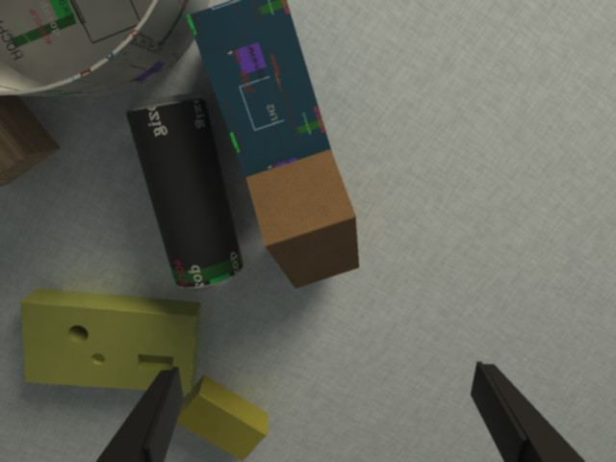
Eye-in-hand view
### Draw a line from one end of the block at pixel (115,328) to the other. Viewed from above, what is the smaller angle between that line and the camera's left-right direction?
about 8 deg

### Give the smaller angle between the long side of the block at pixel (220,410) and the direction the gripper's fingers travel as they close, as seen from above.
about 40 deg

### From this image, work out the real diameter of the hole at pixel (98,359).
about 1.0 cm

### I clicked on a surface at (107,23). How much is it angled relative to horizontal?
about 0 deg

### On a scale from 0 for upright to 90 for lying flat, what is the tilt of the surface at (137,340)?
about 90 deg

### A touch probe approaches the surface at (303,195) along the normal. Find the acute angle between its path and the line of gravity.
about 39 deg

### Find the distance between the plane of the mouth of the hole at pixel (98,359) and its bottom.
about 0.4 cm

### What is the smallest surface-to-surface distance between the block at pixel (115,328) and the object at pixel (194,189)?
about 2.8 cm

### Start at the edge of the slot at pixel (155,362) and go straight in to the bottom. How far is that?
about 0.9 cm

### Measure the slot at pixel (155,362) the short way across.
about 1.3 cm

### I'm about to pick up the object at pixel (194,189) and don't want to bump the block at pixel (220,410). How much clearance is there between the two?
about 10.0 cm

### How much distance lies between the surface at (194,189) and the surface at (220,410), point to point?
about 19.7 cm

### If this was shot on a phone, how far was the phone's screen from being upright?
about 73 deg

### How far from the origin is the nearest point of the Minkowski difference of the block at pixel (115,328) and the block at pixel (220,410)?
about 0.5 cm

